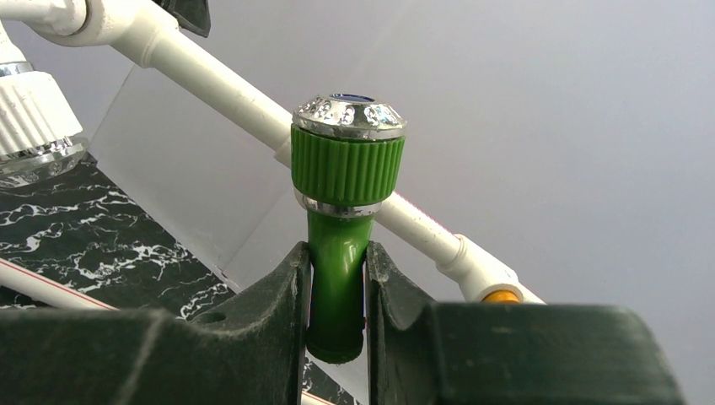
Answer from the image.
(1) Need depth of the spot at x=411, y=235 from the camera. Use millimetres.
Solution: The depth is 271 millimetres.
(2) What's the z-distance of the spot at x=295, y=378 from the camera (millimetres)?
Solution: The depth is 101 millimetres.
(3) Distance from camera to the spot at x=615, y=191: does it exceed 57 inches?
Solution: Nope.
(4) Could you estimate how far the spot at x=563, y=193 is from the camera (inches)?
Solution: The camera is 24.0 inches from the spot at x=563, y=193.
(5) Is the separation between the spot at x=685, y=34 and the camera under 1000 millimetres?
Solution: Yep.
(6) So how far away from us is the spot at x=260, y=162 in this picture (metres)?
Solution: Somewhere near 0.695 metres.
